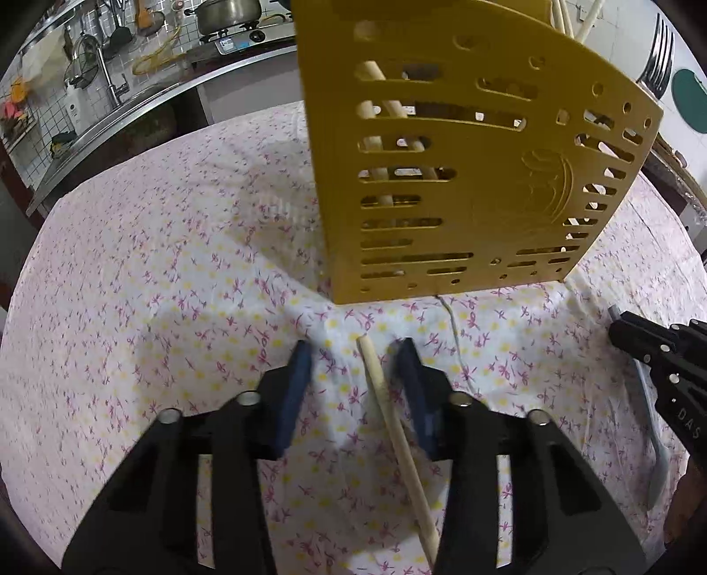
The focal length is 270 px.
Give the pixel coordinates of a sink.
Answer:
(141, 101)

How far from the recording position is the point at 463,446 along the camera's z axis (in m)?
0.06

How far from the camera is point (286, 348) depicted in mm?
122

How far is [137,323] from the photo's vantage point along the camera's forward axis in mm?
127

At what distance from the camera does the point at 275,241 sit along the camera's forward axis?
15.6 cm

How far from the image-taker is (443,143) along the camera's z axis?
6.6 cm

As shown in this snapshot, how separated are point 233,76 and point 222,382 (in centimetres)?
91.8

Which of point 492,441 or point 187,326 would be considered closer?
point 492,441

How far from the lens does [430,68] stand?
0.05m

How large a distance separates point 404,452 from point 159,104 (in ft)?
2.84

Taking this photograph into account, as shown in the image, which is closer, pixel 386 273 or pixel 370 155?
pixel 370 155

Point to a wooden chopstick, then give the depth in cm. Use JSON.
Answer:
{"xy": [393, 429], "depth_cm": 10.1}

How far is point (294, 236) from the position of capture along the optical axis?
158 mm

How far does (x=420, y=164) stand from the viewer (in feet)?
0.24

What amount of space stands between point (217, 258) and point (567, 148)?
7.13 inches

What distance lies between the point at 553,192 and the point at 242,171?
0.21 metres

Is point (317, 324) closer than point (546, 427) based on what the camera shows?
No

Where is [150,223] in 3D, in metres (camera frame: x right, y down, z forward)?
(-0.164, -0.048, 0.172)

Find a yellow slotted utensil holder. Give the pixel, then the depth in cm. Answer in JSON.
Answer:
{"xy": [468, 176], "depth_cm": 7.7}

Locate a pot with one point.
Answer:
[225, 17]

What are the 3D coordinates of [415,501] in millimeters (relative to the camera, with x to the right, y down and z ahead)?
(26, 91, 84)
